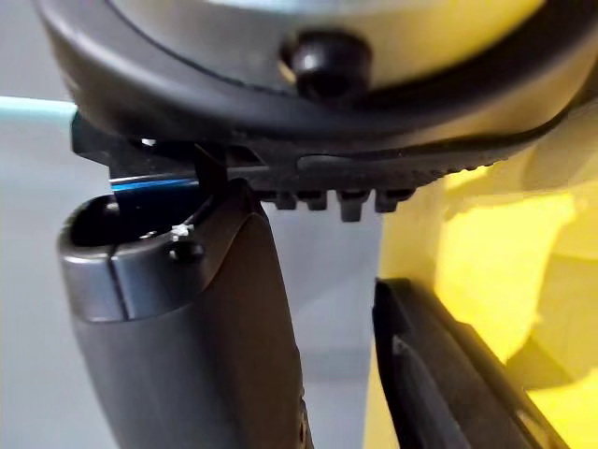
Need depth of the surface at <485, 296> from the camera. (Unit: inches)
7.0 in
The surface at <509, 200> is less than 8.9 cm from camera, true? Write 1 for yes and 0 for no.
0
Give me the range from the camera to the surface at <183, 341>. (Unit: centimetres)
4.9 cm
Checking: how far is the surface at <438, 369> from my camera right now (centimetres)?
8.4 cm
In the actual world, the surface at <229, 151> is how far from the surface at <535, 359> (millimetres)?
171 mm
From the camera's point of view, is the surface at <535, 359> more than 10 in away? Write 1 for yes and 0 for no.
0
